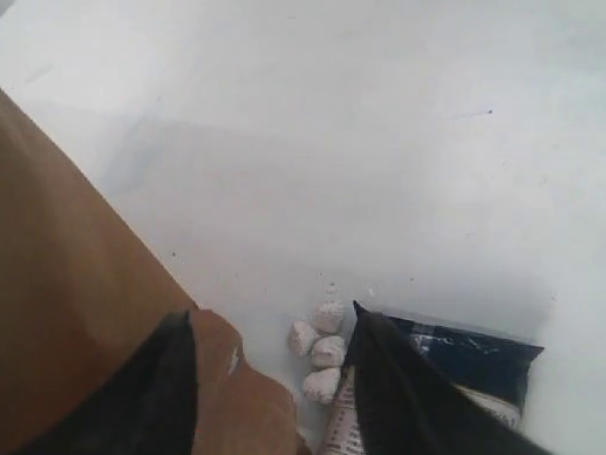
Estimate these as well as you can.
<question>Is the bag located at (x=0, y=274) positioned less than 55 millimetres from the arm's fingertips?</question>
<answer>nope</answer>
